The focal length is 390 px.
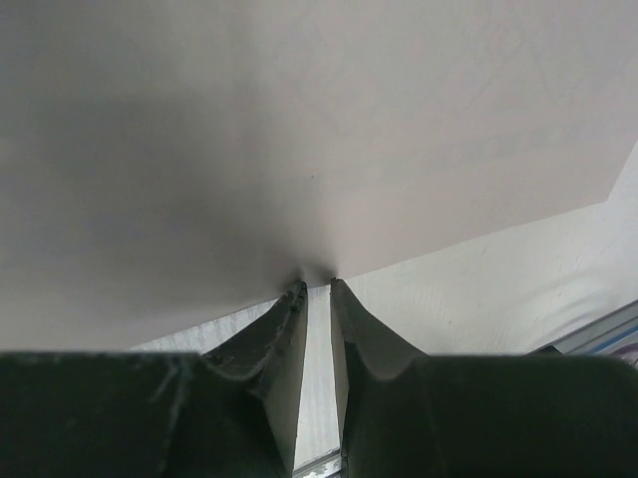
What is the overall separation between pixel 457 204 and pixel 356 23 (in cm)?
8.9

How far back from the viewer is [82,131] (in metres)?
0.092

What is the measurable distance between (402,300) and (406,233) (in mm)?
39

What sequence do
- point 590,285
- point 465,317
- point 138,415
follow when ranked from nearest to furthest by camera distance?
point 138,415
point 465,317
point 590,285

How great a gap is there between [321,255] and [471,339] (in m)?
0.140

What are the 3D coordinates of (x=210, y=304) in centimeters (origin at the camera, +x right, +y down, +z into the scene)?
(-3.7, 2.1, 13.2)

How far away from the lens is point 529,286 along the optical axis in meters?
0.236

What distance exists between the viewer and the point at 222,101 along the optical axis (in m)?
0.103

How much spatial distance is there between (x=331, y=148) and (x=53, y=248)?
0.270 ft

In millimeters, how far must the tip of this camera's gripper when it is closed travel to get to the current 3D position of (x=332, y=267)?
10

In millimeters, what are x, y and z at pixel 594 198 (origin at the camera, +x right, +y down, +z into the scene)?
(154, -25, 216)

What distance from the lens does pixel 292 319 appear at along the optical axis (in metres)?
0.102

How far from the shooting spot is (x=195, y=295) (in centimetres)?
12.6

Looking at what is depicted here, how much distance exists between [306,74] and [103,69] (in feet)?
0.167

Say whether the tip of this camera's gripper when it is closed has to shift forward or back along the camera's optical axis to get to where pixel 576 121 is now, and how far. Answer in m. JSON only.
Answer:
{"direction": "forward", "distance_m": 0.024}

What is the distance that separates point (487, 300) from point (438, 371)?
8.20 inches

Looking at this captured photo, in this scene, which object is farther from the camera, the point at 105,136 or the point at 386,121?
the point at 386,121

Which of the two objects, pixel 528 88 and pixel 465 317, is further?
pixel 465 317

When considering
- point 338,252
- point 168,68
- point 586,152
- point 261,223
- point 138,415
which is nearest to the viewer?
point 138,415

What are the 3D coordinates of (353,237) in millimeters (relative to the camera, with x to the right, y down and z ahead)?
(13, -2, 149)

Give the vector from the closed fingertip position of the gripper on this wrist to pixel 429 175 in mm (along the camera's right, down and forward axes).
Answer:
(44, -43, 1)

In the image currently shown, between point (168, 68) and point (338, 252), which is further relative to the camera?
point (338, 252)

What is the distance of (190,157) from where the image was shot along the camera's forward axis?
10.6 cm

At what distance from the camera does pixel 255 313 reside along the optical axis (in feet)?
0.474

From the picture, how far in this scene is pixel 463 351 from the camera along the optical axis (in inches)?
9.45

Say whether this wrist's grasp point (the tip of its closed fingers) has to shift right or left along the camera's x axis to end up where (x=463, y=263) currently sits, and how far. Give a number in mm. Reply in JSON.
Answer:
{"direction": "right", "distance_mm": 72}

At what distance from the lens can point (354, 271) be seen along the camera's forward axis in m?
0.160
